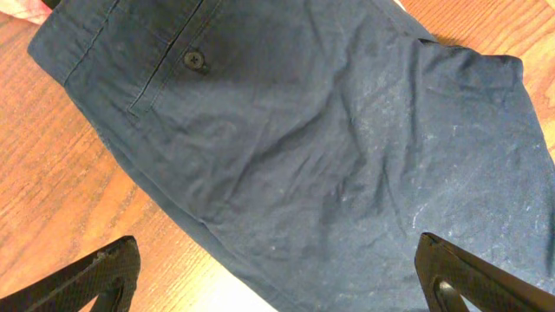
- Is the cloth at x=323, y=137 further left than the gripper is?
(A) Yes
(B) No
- (B) No
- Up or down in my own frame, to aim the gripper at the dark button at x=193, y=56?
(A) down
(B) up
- (B) up
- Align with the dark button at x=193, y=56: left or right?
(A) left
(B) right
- (A) left
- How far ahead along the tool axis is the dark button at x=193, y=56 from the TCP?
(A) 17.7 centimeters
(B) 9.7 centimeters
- (A) 17.7 centimeters
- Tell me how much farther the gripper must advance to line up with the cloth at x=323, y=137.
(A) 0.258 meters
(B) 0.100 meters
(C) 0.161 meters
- (C) 0.161 meters
